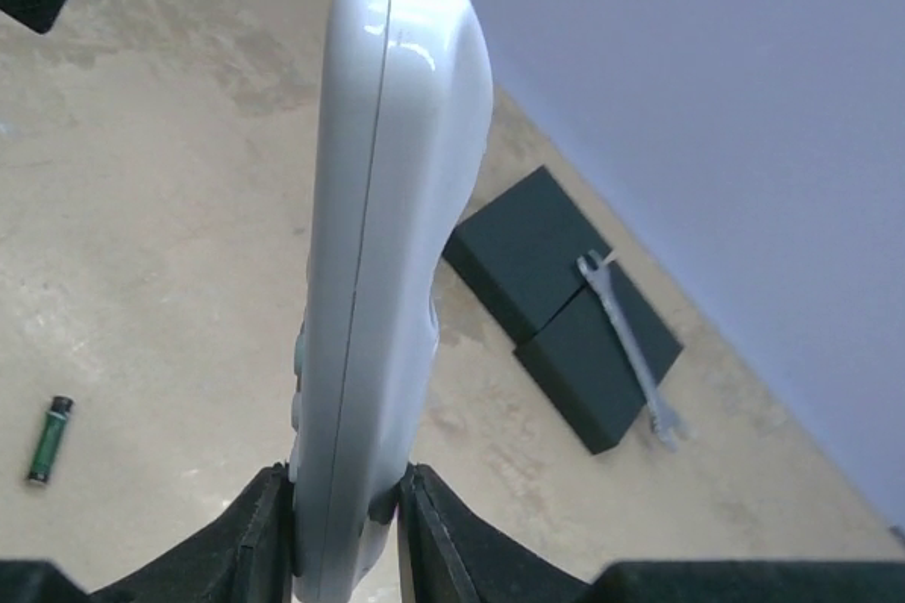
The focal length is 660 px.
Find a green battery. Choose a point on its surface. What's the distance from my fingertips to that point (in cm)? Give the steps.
Where the fingertips would meet: pixel (348, 459), depth ~ 14.8 cm
Green battery: pixel (61, 408), depth ~ 31.8 cm
Ahead = object depth - fingertip depth = 31.8 - 14.8 = 17.0 cm
Right of the fingertips ~ -14.1 cm
Down from the fingertips ~ 0.6 cm
Total distance = sqrt(ahead**2 + right**2 + down**2) = sqrt(17.0**2 + (-14.1)**2 + 0.6**2) = 22.1 cm
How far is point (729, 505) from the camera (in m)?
0.56
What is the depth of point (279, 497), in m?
0.11
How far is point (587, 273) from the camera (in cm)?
54.1
